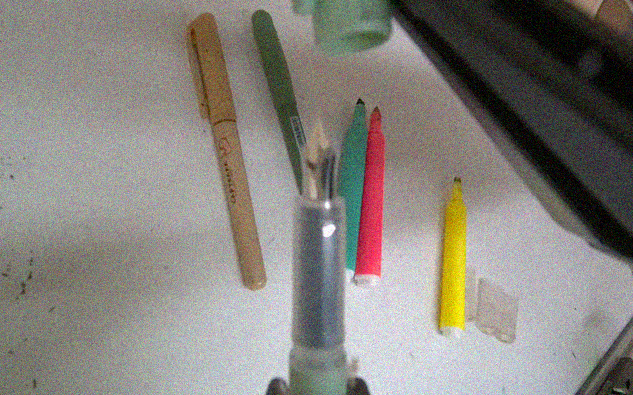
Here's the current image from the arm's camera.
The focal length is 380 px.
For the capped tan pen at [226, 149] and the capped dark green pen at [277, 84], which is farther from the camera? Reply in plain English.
Of the pair the capped tan pen at [226, 149] and the capped dark green pen at [277, 84], the one farther out is the capped dark green pen.

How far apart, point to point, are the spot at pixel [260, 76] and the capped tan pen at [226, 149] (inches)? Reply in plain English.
The spot at pixel [260, 76] and the capped tan pen at [226, 149] are 2.3 inches apart.

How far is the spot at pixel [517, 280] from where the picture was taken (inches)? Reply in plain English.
In this image, the depth of the spot at pixel [517, 280] is roughly 13.6 inches.

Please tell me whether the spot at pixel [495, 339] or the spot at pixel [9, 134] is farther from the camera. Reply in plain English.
In this photo, of the spot at pixel [495, 339] and the spot at pixel [9, 134], the more distant one is the spot at pixel [495, 339].

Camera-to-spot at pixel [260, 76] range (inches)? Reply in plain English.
The image puts the spot at pixel [260, 76] at a depth of 8.7 inches.

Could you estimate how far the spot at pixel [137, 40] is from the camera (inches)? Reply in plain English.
The depth of the spot at pixel [137, 40] is 7.1 inches.

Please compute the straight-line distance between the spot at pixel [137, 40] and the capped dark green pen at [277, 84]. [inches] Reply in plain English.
The Euclidean distance from the spot at pixel [137, 40] to the capped dark green pen at [277, 84] measures 3.0 inches.

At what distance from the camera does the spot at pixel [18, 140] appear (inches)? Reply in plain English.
In camera coordinates, the spot at pixel [18, 140] has a depth of 5.6 inches.

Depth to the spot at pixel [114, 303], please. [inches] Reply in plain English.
As far as I can tell, the spot at pixel [114, 303] is 5.8 inches from the camera.

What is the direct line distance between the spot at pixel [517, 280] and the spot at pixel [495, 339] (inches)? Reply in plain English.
The straight-line distance between the spot at pixel [517, 280] and the spot at pixel [495, 339] is 2.7 inches.

